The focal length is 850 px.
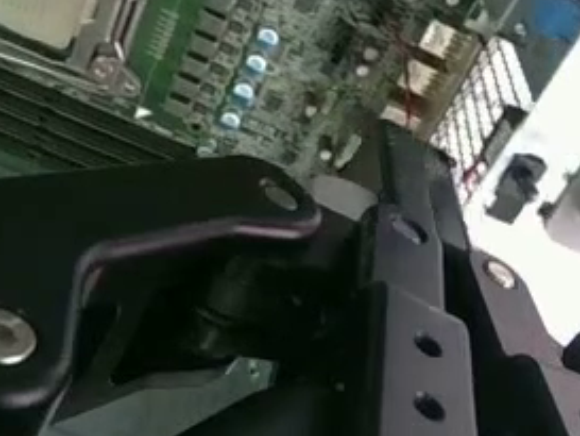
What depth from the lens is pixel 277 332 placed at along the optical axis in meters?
0.12

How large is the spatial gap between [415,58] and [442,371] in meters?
0.26

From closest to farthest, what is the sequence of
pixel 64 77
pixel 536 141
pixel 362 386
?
1. pixel 362 386
2. pixel 536 141
3. pixel 64 77

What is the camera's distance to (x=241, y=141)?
0.38m

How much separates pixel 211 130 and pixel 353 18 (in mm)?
81

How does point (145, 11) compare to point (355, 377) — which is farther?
point (145, 11)

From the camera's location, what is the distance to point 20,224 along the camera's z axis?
8.9 cm

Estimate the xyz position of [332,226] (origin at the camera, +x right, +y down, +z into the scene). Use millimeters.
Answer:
(7, 1, 127)

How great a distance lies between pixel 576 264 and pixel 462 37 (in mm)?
155

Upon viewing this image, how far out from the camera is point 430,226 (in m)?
0.13

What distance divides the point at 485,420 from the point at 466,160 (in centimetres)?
17.1

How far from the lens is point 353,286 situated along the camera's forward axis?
0.11 meters

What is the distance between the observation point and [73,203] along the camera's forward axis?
96 mm

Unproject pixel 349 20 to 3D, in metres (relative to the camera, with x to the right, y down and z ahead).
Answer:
(0.024, -0.080, 0.341)

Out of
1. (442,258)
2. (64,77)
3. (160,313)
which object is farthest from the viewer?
(64,77)

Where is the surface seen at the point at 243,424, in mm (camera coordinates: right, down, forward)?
(-5, 20, 84)

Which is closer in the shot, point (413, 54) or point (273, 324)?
point (273, 324)

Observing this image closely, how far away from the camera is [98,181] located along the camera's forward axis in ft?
0.33

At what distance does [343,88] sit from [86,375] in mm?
272

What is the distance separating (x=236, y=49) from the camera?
352 mm

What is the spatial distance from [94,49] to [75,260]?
0.28m

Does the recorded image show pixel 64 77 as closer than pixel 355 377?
No

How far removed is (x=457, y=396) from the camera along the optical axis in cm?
8.9
